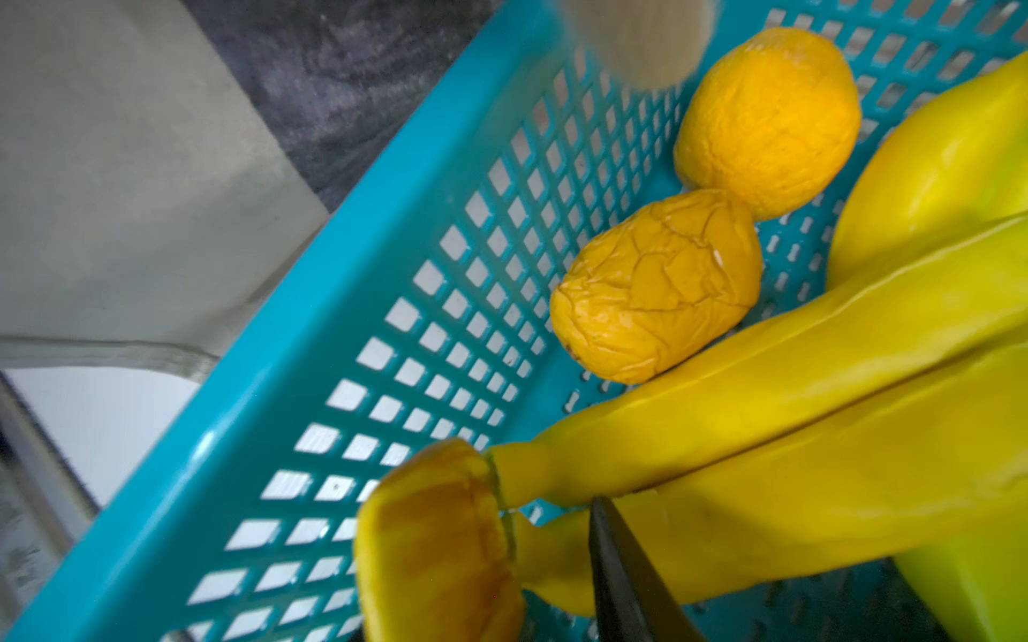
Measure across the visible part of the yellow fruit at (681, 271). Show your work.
Physical span: about 7.6 cm
Edge pixels: (565, 347), (754, 225)
Span in pixels = sqrt((754 - 565)^2 + (347 - 225)^2) = 225 px
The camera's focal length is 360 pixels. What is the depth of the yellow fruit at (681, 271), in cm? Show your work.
Distance from the camera = focal length * physical span / span in pixels = 360 * 7.6 / 225 = 12.2 cm
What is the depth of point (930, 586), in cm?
9.8
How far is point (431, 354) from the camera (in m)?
0.10
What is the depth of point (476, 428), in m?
0.13
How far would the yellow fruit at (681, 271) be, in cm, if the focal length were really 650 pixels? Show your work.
Distance from the camera = focal length * physical span / span in pixels = 650 * 7.6 / 225 = 22.0 cm
